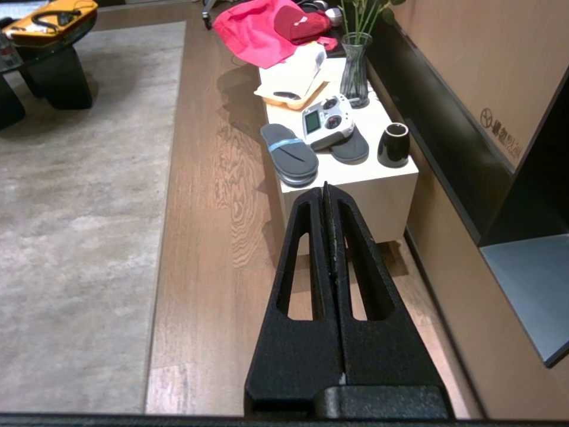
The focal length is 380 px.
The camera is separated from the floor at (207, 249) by 1.411 meters.
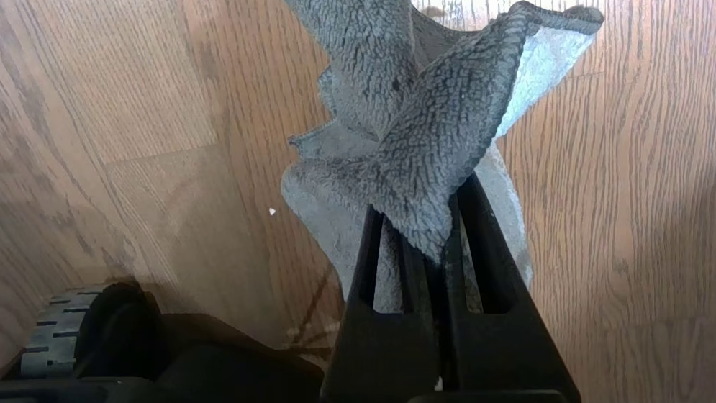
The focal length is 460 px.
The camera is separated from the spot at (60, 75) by 0.445 meters.
